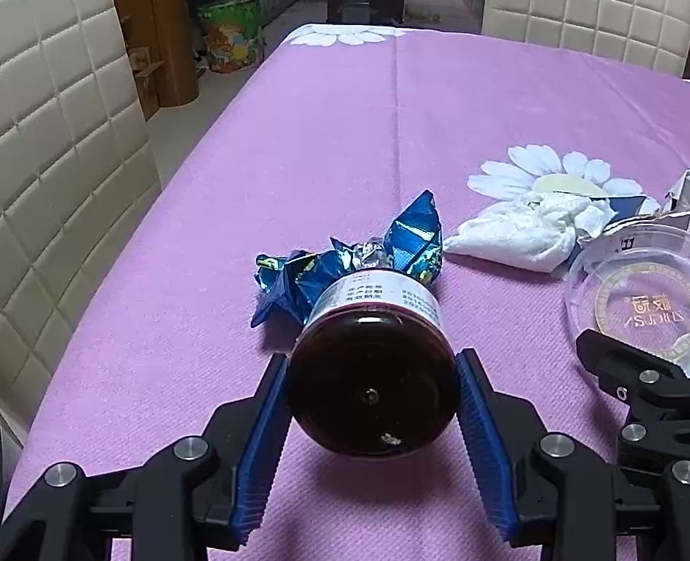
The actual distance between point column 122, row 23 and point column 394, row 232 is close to 90 in.
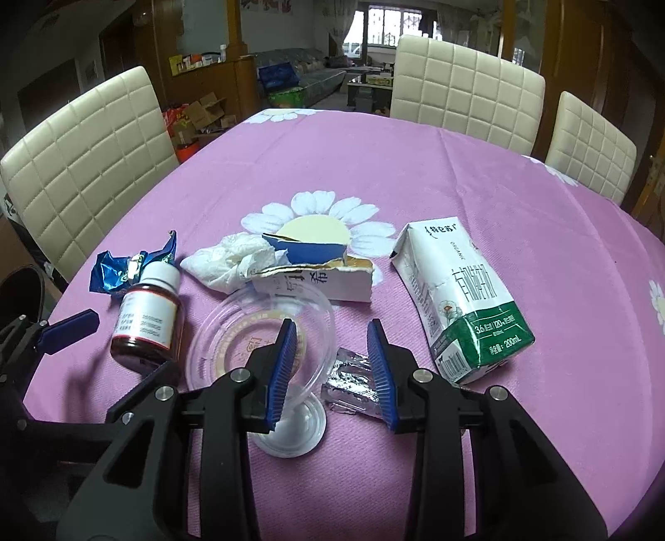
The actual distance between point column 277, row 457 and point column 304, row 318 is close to 3 in.
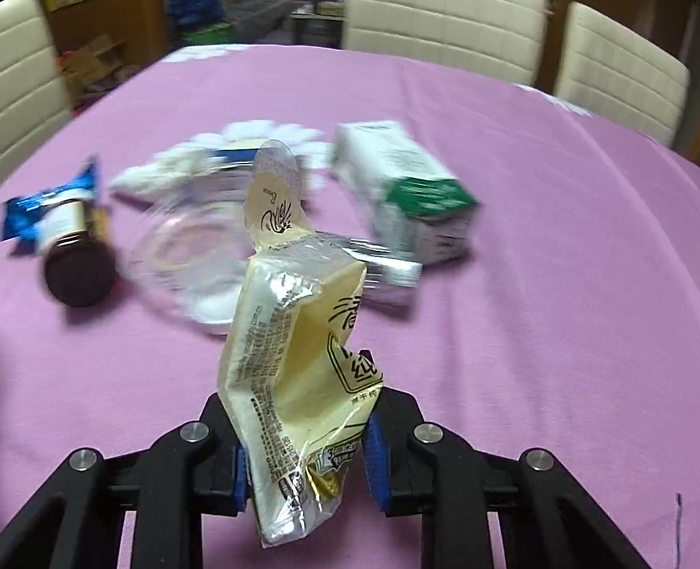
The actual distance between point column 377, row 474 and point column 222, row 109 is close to 14 in.
